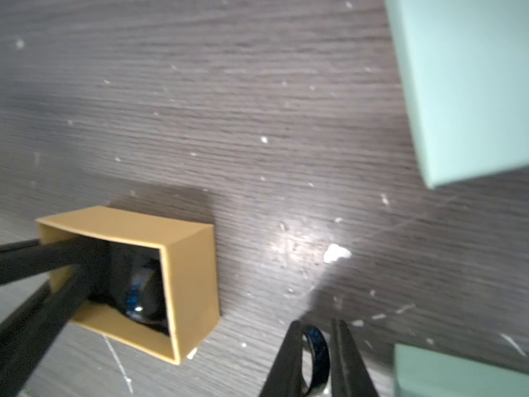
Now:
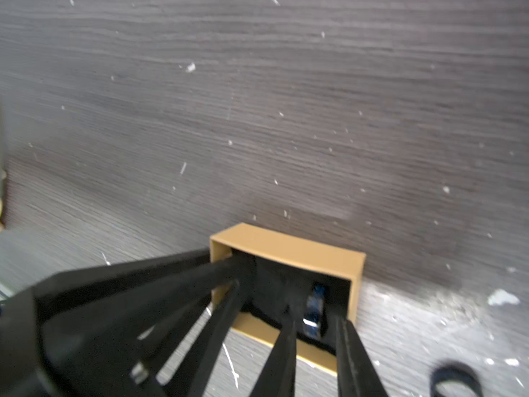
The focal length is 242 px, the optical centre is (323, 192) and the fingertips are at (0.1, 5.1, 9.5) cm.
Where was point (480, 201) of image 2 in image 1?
[295, 148]
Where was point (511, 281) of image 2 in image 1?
[340, 233]
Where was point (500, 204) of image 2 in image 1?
[313, 148]
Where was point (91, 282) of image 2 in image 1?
out of view
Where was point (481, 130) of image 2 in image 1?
[281, 66]
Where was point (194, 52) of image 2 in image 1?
[19, 25]
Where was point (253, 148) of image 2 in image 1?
[90, 124]
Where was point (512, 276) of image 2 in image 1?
[340, 227]
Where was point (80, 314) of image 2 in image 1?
out of view
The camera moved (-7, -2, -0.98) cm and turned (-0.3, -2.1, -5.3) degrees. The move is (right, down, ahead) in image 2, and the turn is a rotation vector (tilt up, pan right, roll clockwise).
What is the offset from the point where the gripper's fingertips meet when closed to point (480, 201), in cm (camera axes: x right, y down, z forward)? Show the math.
Same point in image 1: (295, 148)
Lens distortion: small
Without the rotation = (295, 148) rotated by (0.3, 2.1, 5.3) degrees = (308, 145)
Disparity in x = 308 - 480 = -172 px
Pixels from centre = 308 - 323 = -15 px
Depth = (focal length * move right - pixels from centre * move ahead) / disparity = (242 * (-7) - (-15) * (-0.98)) / (-172) = (-1694 - 14.7) / (-172) = -1708.7 / (-172) = 9.9 cm
Right of the camera = (x - centre x) * depth / focal length = (480 - 323) * 9.9 / 242 = 6.4 cm
Down from the camera = (y - centre y) * depth / focal length = (201 - 192) * 9.9 / 242 = 0.4 cm
Offset = (right, down, depth) - fingertips = (6.4, 0.4, 9.9) - (0.1, 5.1, 9.5) = (6.3, -4.7, 0.4) cm
Between the fingers? no
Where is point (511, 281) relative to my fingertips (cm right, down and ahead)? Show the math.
Same point in image 1: (340, 233)
Lens distortion: small
Without the rotation = (340, 233) rotated by (0.3, 2.1, 5.3) degrees = (345, 234)
Disparity in x = 345 - 511 = -166 px
Pixels from centre = 345 - 323 = 22 px
Depth = (focal length * move right - pixels from centre * move ahead) / disparity = (242 * (-7) - 22 * (-0.98)) / (-166) = (-1694 - (-21.56)) / (-166) = -1672.44 / (-166) = 10.1 cm
Right of the camera ~ 7.9 cm
Down from the camera ~ 3.5 cm
Offset = (right, down, depth) - fingertips = (7.9, 3.5, 10.1) - (0.1, 5.1, 9.5) = (7.8, -1.6, 0.6) cm
Between the fingers? no
